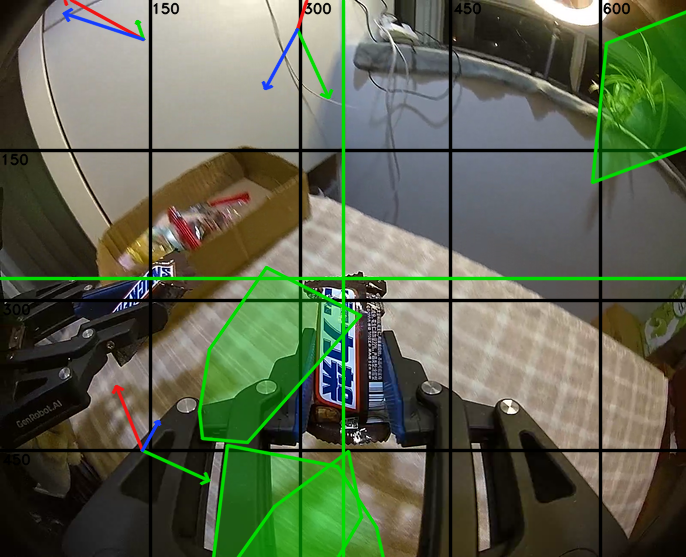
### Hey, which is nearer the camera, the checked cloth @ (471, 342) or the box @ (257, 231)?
Of the checked cloth @ (471, 342) and the box @ (257, 231), the lower depth value goes to the checked cloth.

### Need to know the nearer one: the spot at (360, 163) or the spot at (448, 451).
Of the spot at (360, 163) and the spot at (448, 451), nearest the camera position is the spot at (448, 451).

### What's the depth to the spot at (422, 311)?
Seen from the camera, the spot at (422, 311) lies at a depth of 0.238m.

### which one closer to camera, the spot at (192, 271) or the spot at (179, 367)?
Looking at the spot at (192, 271) and the spot at (179, 367), the camera sits closer to the spot at (192, 271).

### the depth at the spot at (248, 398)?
From where the picture was taken, the spot at (248, 398) is about 0.070m away.

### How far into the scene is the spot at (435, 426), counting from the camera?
The distance between the camera and the spot at (435, 426) comes out to 0.062m.

